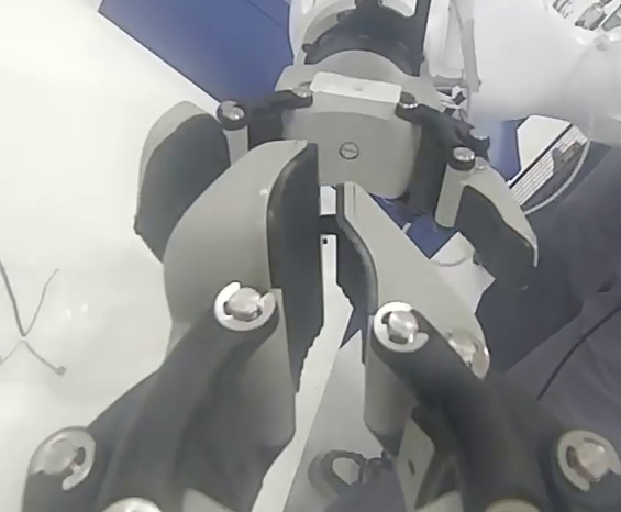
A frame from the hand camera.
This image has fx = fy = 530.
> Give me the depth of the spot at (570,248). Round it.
That's 27in.
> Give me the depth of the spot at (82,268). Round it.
That's 16in.
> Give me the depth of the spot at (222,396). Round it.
That's 3in.
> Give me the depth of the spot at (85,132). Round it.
That's 20in.
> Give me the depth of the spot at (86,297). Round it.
That's 15in.
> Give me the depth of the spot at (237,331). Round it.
That's 3in.
